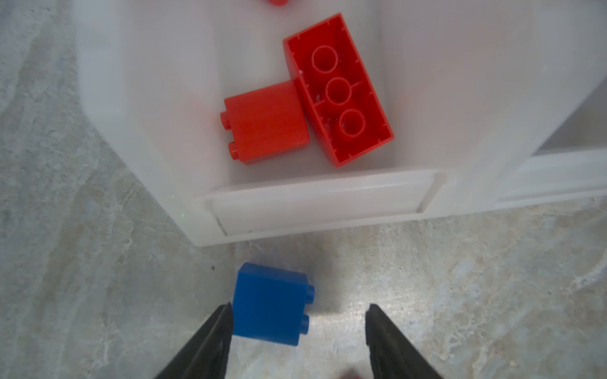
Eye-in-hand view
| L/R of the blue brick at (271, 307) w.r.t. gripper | Left |
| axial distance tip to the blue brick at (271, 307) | 0.4 in |
